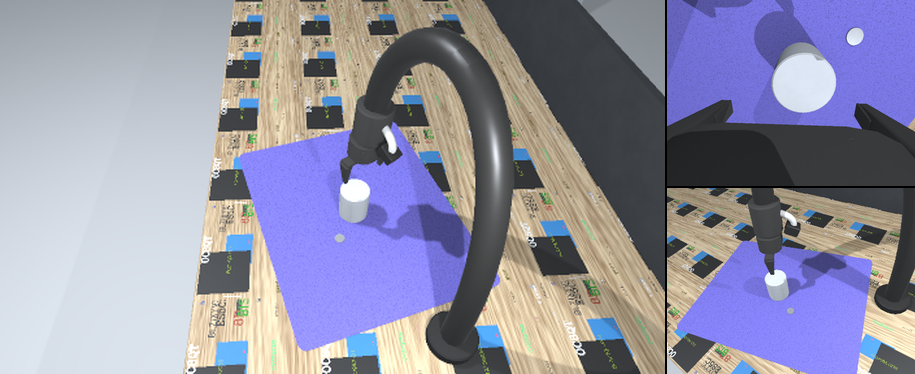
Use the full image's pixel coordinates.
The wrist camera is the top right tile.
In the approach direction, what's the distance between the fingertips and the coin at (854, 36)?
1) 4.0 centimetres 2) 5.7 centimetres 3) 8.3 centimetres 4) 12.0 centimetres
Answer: 4)
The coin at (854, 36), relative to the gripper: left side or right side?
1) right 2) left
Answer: 1)
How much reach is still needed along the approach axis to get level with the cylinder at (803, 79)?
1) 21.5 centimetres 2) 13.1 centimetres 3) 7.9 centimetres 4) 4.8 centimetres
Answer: 4)
